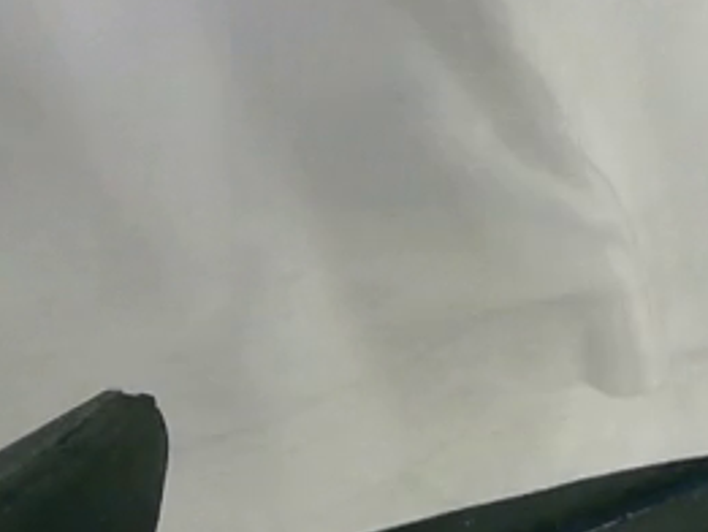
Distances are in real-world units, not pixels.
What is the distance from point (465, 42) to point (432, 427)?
0.227ft

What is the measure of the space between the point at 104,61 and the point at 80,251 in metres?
0.034

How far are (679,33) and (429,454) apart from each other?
8.8cm

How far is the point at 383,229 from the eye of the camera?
0.192 meters

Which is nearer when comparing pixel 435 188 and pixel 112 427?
pixel 112 427

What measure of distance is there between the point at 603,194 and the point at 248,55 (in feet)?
0.212

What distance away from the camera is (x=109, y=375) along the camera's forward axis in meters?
0.202

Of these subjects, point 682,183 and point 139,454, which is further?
point 682,183

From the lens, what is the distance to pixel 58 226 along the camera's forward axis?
194 mm

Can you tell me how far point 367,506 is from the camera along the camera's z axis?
0.201 meters

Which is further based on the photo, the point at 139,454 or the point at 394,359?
the point at 394,359

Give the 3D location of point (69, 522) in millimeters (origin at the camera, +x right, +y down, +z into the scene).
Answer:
(-31, 28, 121)

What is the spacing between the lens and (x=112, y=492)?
0.442 feet

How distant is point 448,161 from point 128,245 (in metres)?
0.059

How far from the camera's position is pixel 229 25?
0.180 m

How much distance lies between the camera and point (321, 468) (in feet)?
0.643

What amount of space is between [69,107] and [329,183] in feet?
0.147

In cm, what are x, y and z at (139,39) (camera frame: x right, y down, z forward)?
(-3.5, -3.7, 18.2)

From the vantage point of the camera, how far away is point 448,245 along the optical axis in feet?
0.623

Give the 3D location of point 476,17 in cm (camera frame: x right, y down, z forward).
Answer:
(2.1, -4.2, 17.9)

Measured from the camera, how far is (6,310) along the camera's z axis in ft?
0.653
